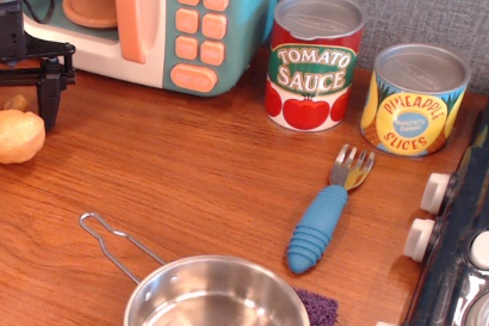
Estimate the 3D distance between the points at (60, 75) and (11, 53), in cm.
4.2
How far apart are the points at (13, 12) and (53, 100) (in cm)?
7.3
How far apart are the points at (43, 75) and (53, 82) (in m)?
0.009
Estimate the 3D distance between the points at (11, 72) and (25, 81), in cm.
1.3
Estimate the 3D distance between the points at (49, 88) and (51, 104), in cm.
1.3
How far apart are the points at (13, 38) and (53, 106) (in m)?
0.060
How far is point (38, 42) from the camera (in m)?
0.545
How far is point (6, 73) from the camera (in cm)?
54.4
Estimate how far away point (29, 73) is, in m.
0.546
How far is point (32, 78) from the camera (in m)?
0.549
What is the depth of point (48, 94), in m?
0.549
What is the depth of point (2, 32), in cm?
51.6
